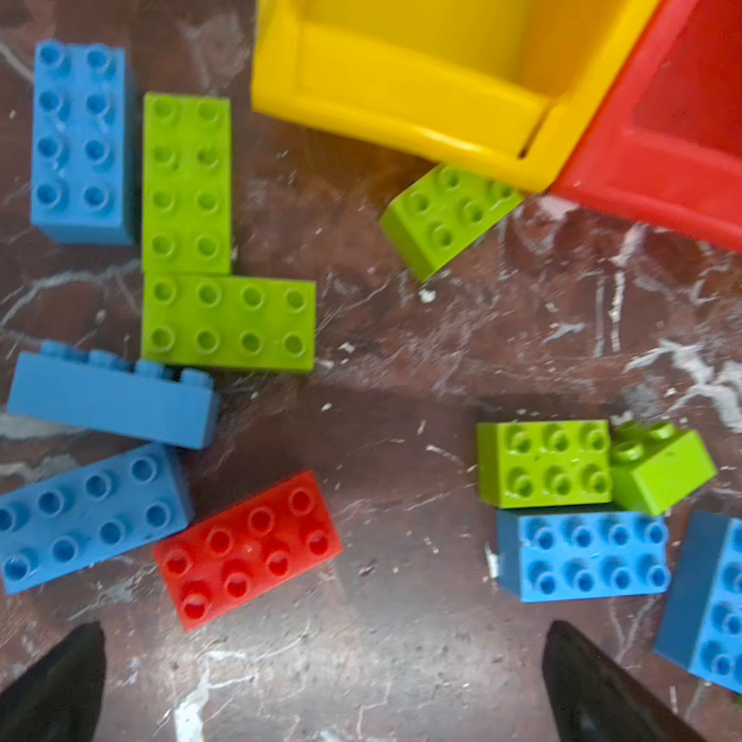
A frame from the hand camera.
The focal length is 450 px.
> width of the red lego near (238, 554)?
Just about 1.3 inches.
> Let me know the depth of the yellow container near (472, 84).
The camera is 6.2 inches from the yellow container near (472, 84).
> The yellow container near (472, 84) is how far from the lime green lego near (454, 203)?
Roughly 1.5 inches.
